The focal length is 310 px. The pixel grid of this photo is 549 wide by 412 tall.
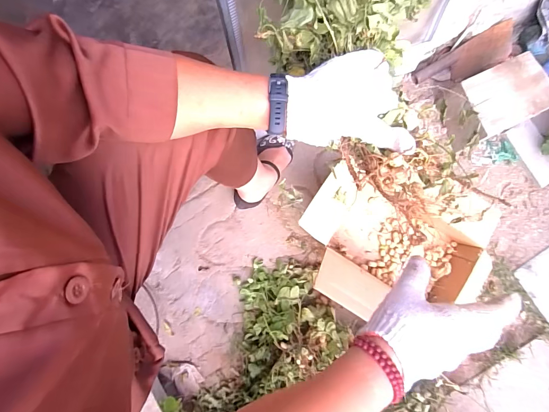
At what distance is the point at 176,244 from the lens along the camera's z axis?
0.793 metres

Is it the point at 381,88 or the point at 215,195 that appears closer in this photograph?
the point at 381,88

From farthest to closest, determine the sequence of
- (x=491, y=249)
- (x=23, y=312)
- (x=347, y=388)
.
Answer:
1. (x=491, y=249)
2. (x=347, y=388)
3. (x=23, y=312)

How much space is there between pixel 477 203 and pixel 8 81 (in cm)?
87.2

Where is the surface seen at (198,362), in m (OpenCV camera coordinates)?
(-0.189, 0.390, 0.801)

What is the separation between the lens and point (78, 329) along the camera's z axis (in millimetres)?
199

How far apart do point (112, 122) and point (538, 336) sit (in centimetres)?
111.2

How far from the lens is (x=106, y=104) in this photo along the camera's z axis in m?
0.280

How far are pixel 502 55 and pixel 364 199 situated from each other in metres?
0.605

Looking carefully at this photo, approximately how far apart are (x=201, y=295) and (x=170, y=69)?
2.045 feet

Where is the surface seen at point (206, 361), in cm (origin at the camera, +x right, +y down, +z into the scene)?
(-17.0, 39.0, 80.3)

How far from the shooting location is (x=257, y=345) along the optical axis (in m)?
0.792

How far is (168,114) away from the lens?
0.311 meters

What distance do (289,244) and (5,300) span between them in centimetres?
68.4

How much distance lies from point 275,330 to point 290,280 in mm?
132

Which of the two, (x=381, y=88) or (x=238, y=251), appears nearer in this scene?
(x=381, y=88)

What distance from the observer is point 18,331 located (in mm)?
174

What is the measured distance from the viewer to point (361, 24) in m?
0.319

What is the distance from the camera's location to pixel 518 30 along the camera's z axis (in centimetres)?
100.1

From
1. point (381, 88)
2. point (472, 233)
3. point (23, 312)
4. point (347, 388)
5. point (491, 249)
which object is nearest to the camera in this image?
point (23, 312)

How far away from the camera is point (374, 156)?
1.109ft

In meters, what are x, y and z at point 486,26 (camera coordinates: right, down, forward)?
(0.607, -0.514, 0.889)

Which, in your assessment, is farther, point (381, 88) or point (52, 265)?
point (381, 88)
